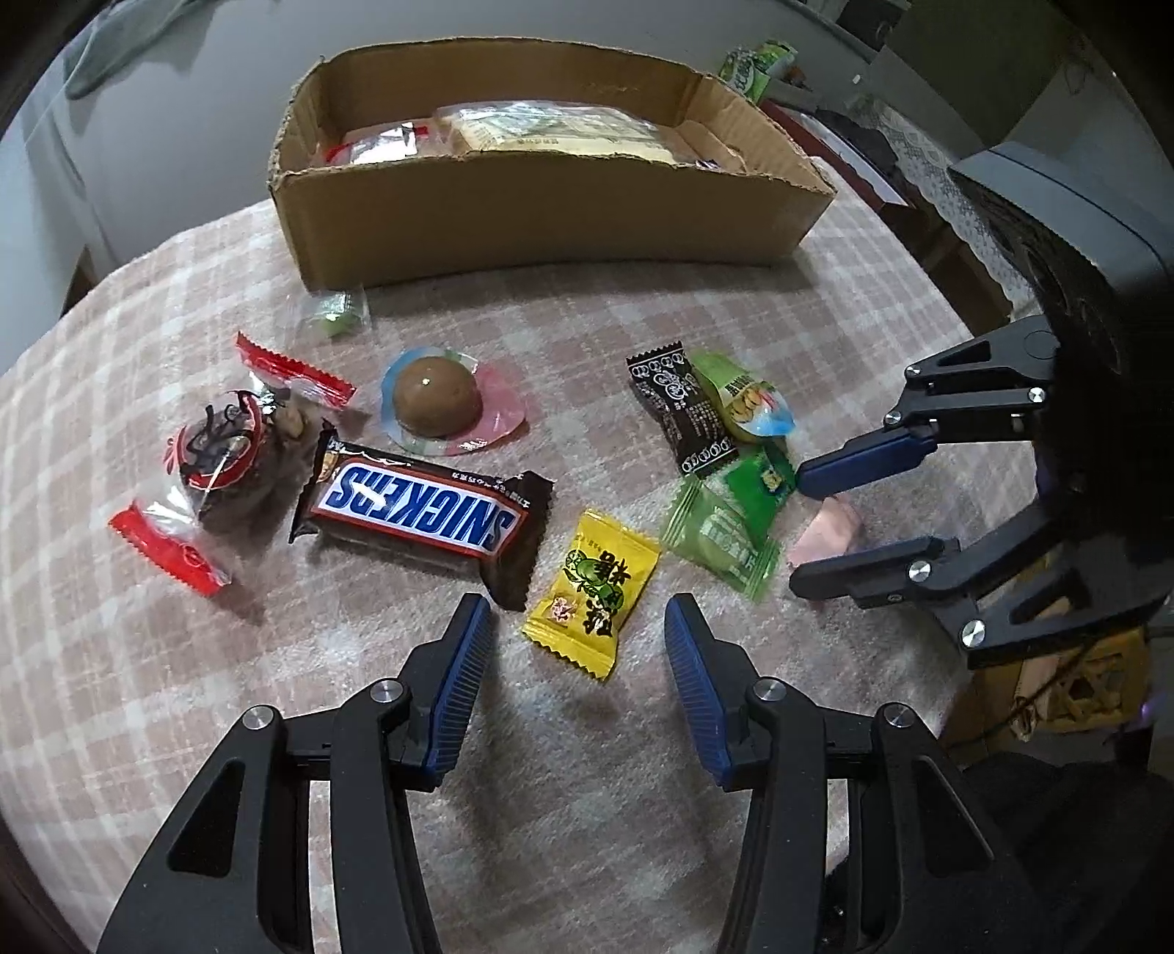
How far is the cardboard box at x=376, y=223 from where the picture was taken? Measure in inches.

5.0 in

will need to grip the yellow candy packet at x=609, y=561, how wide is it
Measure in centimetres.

2.4 cm

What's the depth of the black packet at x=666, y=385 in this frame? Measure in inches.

6.4 in

